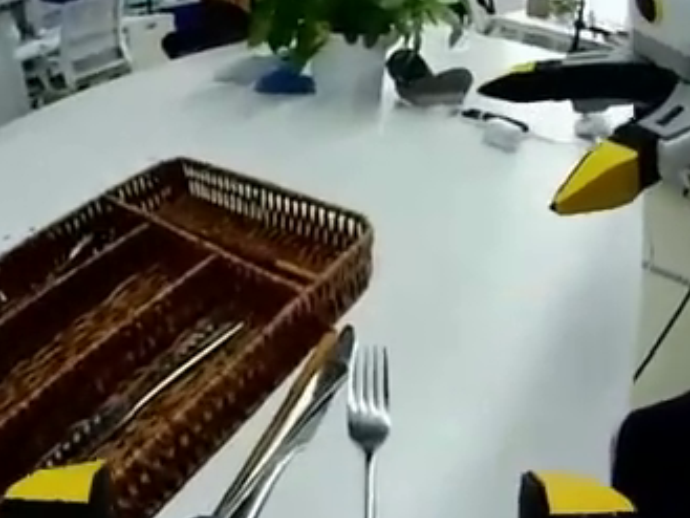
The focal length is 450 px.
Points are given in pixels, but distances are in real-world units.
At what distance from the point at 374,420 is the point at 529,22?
328.6 cm

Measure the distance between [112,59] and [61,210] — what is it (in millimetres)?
2305

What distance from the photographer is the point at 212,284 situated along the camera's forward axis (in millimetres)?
318

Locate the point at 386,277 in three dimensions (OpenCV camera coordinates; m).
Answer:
(0.036, 0.016, 0.375)

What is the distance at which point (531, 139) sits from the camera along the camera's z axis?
25.86 inches

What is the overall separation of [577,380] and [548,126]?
57.2 cm

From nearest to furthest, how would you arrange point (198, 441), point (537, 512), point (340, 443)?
1. point (537, 512)
2. point (198, 441)
3. point (340, 443)

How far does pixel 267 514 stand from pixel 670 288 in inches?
72.35

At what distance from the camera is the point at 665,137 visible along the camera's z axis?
6.33 inches

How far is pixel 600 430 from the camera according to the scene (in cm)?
25.2

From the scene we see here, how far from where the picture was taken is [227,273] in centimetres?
31.7

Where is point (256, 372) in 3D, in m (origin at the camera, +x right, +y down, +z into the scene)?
(-0.052, 0.068, 0.254)

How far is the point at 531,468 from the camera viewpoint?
0.235 meters

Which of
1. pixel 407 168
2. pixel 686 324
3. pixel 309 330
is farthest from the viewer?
pixel 686 324

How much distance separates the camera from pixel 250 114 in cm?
69.4

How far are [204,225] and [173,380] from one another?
18.6 centimetres

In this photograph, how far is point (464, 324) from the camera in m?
0.334

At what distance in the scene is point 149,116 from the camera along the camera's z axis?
0.708 metres

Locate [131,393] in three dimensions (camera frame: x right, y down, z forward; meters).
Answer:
(-0.140, 0.089, 0.258)

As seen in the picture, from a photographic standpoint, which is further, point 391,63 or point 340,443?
point 391,63

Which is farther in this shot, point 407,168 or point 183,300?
point 407,168

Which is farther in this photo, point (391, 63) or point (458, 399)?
point (391, 63)

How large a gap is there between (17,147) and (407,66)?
73.5 cm
